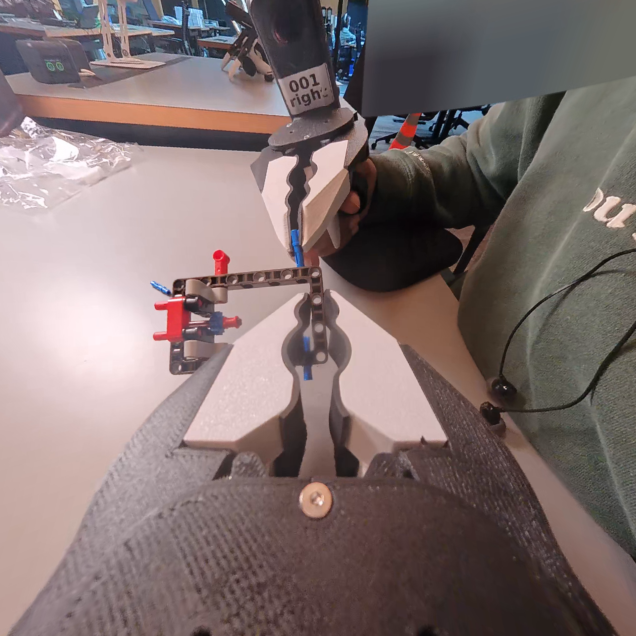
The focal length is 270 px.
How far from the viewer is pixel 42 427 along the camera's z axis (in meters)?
0.167

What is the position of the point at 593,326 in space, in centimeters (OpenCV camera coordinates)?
(15.4, 0.5, 14.9)

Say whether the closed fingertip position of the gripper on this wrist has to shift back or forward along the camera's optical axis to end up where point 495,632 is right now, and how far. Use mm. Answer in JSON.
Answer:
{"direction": "back", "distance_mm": 116}

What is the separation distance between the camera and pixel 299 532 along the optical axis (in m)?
0.046

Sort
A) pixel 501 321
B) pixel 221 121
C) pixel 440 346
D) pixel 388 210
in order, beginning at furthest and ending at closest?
pixel 221 121
pixel 388 210
pixel 440 346
pixel 501 321

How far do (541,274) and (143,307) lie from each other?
1.054 feet

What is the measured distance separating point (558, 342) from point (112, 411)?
0.948 feet

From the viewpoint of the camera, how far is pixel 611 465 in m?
0.137

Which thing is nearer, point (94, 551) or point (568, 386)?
point (94, 551)

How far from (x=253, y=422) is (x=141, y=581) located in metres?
0.032

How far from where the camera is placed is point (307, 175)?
0.723 feet

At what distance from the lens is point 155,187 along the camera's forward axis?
40.8 centimetres

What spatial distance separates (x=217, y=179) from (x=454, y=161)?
36.1 cm

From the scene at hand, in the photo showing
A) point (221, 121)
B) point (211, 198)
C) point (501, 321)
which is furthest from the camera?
point (221, 121)

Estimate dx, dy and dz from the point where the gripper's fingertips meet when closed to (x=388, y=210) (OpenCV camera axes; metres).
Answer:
(0.085, -0.115, 0.171)

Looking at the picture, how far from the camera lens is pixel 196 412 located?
7.1 centimetres

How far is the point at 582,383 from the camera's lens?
0.150 metres

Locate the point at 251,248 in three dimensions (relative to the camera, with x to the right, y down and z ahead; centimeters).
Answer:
(-8.0, -8.4, 32.2)

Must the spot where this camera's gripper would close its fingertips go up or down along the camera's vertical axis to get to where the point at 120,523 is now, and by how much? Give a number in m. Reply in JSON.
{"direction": "down", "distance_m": 0.053}

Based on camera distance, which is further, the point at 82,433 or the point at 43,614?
the point at 82,433

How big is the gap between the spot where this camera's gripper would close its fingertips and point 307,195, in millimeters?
61

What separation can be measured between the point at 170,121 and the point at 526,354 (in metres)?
0.670

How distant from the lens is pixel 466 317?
0.251m

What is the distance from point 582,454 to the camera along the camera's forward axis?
15.2cm

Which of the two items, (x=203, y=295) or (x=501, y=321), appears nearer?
(x=203, y=295)

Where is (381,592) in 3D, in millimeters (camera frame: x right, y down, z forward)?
(10, 41, 40)
